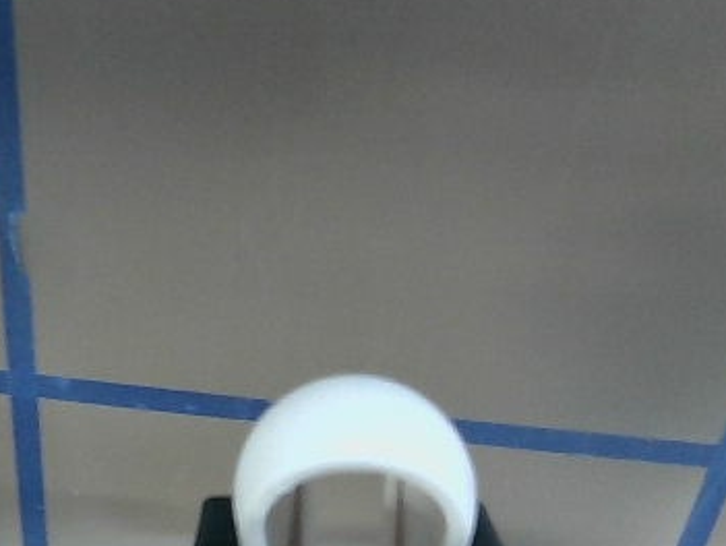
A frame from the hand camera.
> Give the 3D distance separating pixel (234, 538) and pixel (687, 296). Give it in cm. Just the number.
20.7
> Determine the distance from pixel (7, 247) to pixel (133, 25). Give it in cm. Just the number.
8.1
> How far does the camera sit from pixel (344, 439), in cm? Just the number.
12.6
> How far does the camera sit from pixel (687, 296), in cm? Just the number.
30.2
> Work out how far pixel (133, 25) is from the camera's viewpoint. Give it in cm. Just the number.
26.7
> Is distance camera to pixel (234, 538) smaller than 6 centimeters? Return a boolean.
False
